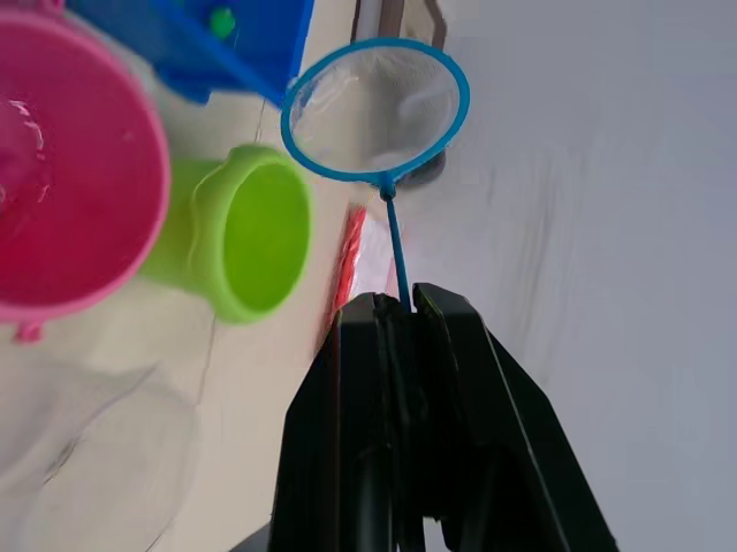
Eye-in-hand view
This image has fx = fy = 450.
| the spot at column 537, row 411 z-depth | 6.1 cm |
| est. distance the spot at column 108, row 94 to the spot at column 529, row 198 | 67.0 cm |
| camera range to the spot at column 108, row 94 | 20.5 cm |
| proximity winner the spot at column 403, row 56 vs the spot at column 347, row 255 | the spot at column 403, row 56 |
| range to the spot at column 120, row 262 | 21.6 cm |
| range to the spot at column 450, row 384 | 6.2 cm |
